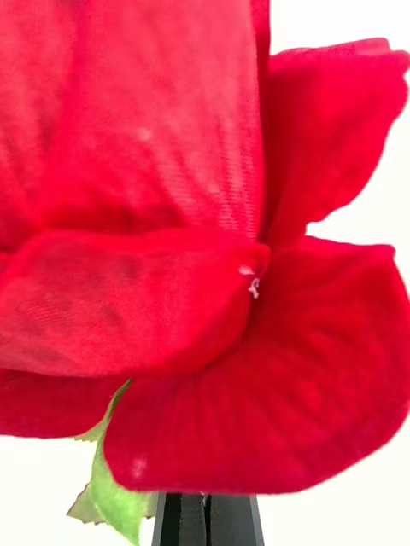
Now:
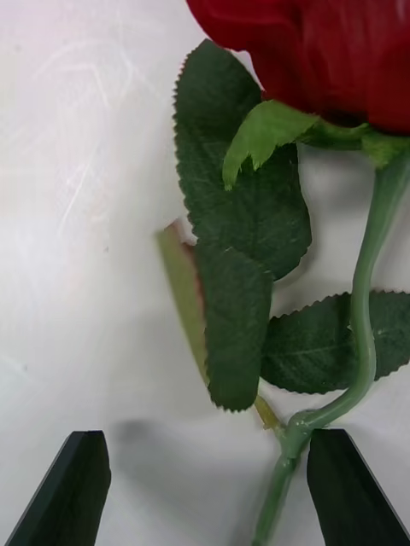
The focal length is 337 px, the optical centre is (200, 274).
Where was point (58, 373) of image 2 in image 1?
out of view
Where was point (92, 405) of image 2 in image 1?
out of view
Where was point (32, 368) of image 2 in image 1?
out of view
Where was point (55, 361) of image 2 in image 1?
out of view
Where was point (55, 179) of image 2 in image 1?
out of view
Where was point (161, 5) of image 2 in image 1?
out of view
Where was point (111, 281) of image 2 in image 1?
out of view
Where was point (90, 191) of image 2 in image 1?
out of view
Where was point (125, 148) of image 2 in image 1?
out of view
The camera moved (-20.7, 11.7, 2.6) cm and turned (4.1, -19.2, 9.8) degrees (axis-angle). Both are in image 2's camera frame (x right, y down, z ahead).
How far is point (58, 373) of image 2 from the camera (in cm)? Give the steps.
In image 1: out of view, so can't triangulate
Depth by eye ≈ 11.6 cm
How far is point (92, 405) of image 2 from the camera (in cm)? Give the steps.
In image 1: out of view, so can't triangulate
Depth by eye ≈ 11.5 cm
